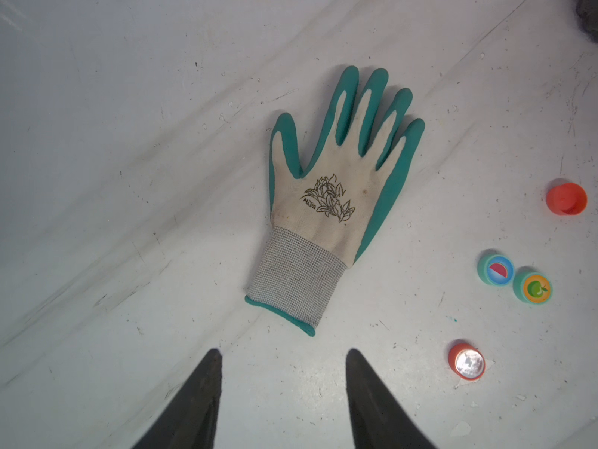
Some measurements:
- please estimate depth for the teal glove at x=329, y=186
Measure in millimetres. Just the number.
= 231
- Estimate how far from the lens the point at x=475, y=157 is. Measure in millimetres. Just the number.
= 239
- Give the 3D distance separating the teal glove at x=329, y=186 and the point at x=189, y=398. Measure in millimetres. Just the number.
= 189
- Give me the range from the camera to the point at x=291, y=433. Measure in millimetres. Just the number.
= 229
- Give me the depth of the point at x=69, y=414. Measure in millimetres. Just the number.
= 235
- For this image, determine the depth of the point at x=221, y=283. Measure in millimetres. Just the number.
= 237
